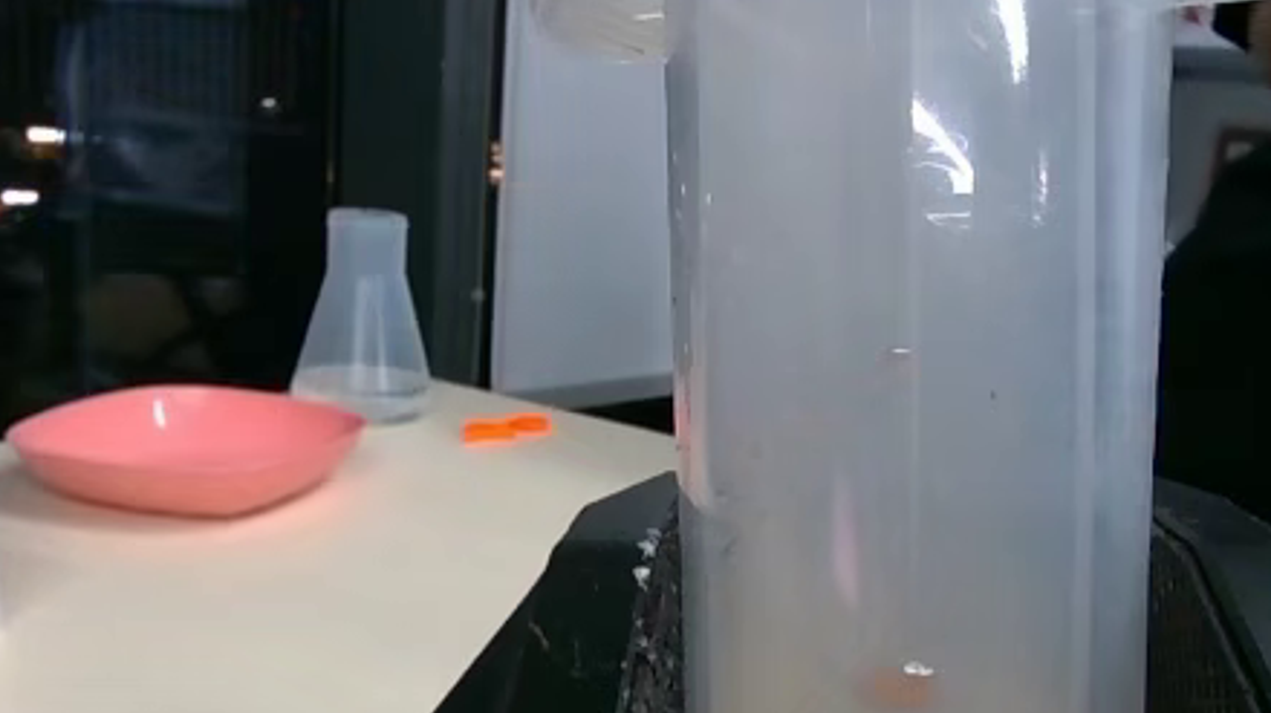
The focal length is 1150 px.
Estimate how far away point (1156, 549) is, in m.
0.08
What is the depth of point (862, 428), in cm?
7.5
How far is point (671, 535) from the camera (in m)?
0.09
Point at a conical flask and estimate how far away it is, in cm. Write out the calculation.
Location: (362, 353)
Endpoints: (316, 303), (417, 325)
Size in pixels = √((417 − 316)² + (325 − 303)²) = 103 px
Real size ≈ 6.7 cm
Distance = focal length × real size ÷ size in pixels = 1150 × 6.7 ÷ 103 = 74.8 cm
